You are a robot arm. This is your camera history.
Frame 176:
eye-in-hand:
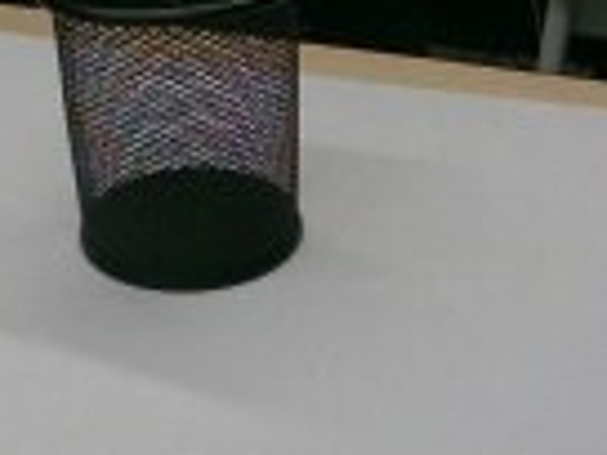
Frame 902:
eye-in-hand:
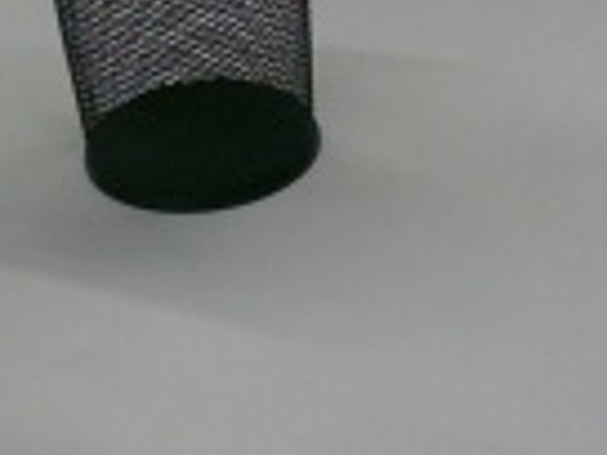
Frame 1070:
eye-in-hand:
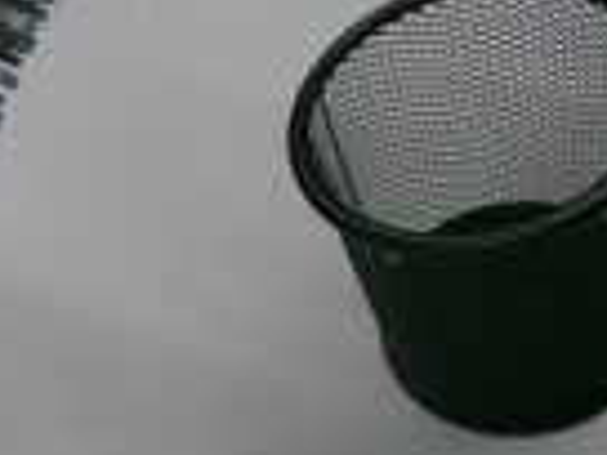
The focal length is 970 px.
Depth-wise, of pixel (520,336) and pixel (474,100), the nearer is pixel (520,336).
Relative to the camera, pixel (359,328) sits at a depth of 32 cm.
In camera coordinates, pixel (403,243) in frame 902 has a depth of 30 cm.
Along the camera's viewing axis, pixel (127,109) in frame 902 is 30 cm out.
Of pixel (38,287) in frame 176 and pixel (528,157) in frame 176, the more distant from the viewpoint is pixel (528,157) in frame 176.
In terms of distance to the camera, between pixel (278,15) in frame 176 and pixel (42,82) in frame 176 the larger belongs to pixel (42,82) in frame 176.
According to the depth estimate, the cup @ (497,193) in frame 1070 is 33 cm from the camera.
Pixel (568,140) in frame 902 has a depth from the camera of 34 cm.
